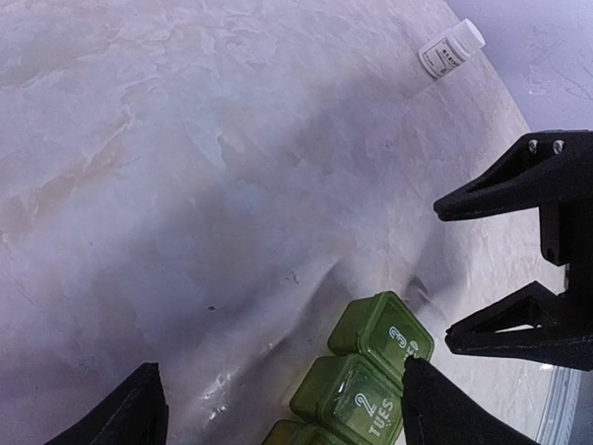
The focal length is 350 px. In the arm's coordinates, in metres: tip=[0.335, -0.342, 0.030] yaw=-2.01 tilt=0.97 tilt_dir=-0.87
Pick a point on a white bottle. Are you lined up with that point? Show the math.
White bottle: pixel (447, 50)
Going straight down, the gripper lands at: (247, 375)
Gap right in the picture ~ 0.169 m
Gap up in the picture ~ 0.235 m
Picture right, in the arm's axes = (cos(yaw), sin(yaw)) = (cos(-2.01), sin(-2.01)) = (-0.425, -0.905)
Picture up, in the arm's axes = (-sin(yaw), cos(yaw)) = (0.905, -0.425)
Move = gap right * picture right + gap up * picture up = 0.169 * (-0.425, -0.905) + 0.235 * (0.905, -0.425) = (0.141, -0.253) m
Goal = tip + move = (0.335, -0.342) + (0.141, -0.253) = (0.476, -0.595) m
Distance to move = sqrt(0.141**2 + (-0.253)**2) = 0.290 m
Lined up (within 0.02 m)? 0.290 >= 0.02, so no
